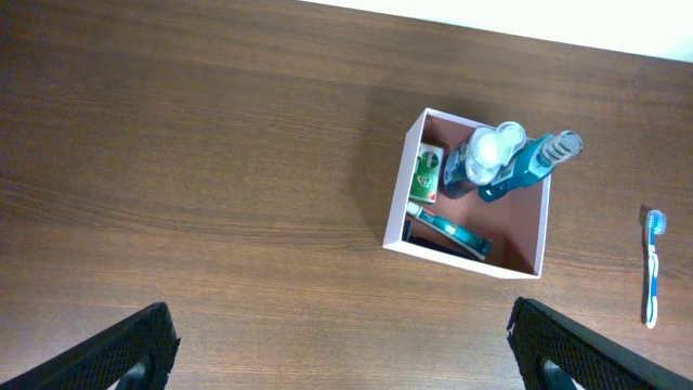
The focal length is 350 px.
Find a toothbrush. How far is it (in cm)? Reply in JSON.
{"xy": [655, 222], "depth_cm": 58.2}
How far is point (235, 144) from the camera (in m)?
0.534
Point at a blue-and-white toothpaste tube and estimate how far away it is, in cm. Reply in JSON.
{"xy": [478, 245], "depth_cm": 53.5}
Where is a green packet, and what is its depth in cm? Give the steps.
Location: (429, 158)
Edges: (421, 202), (433, 145)
Apparent span = √((433 - 421)² + (202 - 145)²) = 58 px
Physical span ≈ 9.1 cm
Depth = focal length · physical span / apparent span = 350 · 9.1 / 58 = 54.9 cm
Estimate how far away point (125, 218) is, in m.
0.490
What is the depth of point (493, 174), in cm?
46.0
